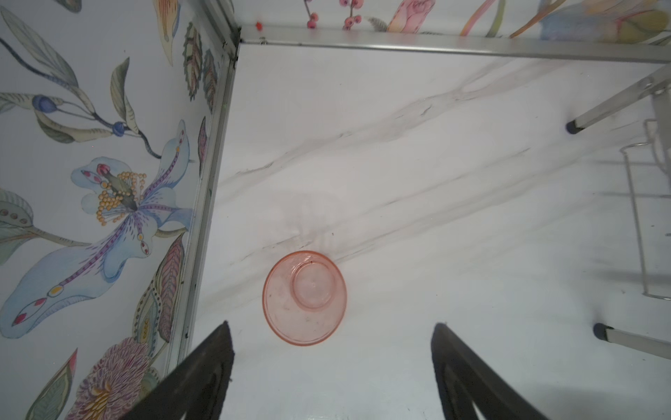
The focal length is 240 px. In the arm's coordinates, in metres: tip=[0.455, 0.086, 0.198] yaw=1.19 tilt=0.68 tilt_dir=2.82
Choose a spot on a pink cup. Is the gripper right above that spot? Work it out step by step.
Pink cup: at (304, 298)
Spot straight below the gripper: (337, 286)
Error right in the picture ≈ -0.039 m
Error up in the picture ≈ -0.013 m
Picture right, in the arm's axes = (cos(yaw), sin(yaw)) = (cos(1.19), sin(1.19)) = (0.372, 0.928)
Picture up, in the arm's axes = (-sin(yaw), cos(yaw)) = (-0.928, 0.372)
Move = error right * picture right + error up * picture up = -0.039 * (0.372, 0.928) + (-0.013) * (-0.928, 0.372) = (-0.002, -0.041) m
Goal = tip + move = (0.455, 0.086) + (-0.002, -0.041) = (0.453, 0.045) m
Length of the move = sqrt((-0.002)^2 + (-0.041)^2) = 0.041 m
Lined up (within 0.02 m)? 0.041 >= 0.02, so no
